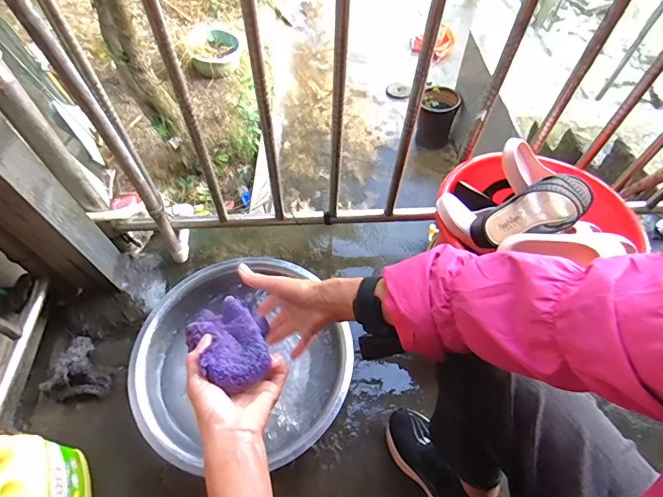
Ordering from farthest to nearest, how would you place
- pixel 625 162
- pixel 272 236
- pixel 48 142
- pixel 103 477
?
pixel 625 162 > pixel 272 236 > pixel 103 477 > pixel 48 142

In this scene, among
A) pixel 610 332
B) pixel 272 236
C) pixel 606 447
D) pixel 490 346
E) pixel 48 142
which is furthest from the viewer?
pixel 272 236

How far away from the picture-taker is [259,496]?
1.123ft

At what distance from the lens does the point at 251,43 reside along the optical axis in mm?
587

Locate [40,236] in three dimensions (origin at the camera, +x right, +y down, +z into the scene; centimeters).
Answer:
(-53.3, -2.2, 73.3)

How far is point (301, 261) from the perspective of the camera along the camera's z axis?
1034 millimetres

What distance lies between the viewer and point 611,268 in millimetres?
290

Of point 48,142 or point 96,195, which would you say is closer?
point 48,142

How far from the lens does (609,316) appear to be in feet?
0.875

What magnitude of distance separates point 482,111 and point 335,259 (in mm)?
502

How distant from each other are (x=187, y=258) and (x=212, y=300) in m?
0.197

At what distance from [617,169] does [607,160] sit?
0.160 feet

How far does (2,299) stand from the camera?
82.1 cm

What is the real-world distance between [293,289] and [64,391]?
25.06 inches

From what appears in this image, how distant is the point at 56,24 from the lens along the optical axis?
0.537m

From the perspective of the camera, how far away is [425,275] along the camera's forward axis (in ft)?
1.322

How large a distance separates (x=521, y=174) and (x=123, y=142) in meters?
0.733

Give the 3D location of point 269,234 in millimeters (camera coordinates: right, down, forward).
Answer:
(-168, -38, 1084)

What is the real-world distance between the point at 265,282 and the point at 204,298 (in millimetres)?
433

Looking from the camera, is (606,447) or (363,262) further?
(363,262)

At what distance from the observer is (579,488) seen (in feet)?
1.351

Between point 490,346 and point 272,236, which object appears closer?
point 490,346

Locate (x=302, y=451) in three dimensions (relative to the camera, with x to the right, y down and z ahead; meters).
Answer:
(-0.049, 0.345, 0.681)
